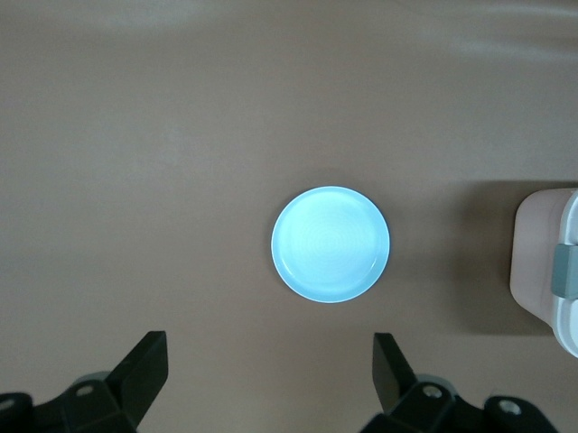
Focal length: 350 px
Q: how far left-right is the light blue plate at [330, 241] relative to the hand
A. right 0.07 m B. left 0.07 m
A: A.
Q: How far should the end effector advance along its axis to be level with the light blue plate?
A. 0.26 m B. 0.62 m C. 0.40 m
A: C.
